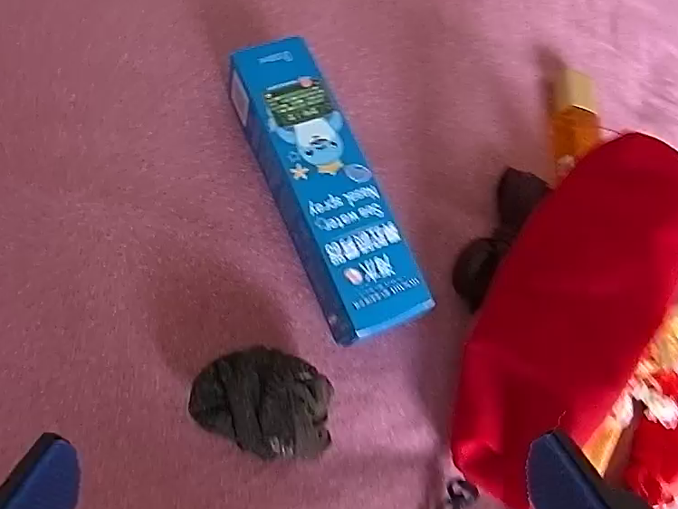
Suppose the planner mirrors the frame horizontally. Which side, left or right, holds the red zip pouch? left
Putting the dark sock wad and the red zip pouch in a lunchbox without changing their sideways order in the image, on which side does the red zip pouch end up: right or left? right
